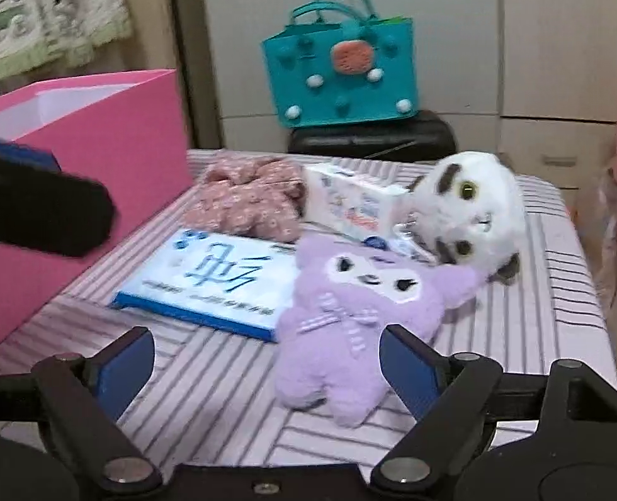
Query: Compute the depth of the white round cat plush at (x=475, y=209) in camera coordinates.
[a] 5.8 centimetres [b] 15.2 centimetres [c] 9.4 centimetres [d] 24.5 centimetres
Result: [d]
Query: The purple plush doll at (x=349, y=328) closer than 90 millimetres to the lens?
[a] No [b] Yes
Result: [a]
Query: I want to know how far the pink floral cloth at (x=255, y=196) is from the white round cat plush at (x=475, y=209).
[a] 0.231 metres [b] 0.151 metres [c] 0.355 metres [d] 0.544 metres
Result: [b]
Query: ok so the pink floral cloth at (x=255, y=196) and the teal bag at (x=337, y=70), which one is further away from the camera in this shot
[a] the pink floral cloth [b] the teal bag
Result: [b]
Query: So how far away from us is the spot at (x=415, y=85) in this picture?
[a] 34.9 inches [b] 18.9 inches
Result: [a]
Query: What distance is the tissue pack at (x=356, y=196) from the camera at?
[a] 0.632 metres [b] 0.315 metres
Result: [b]
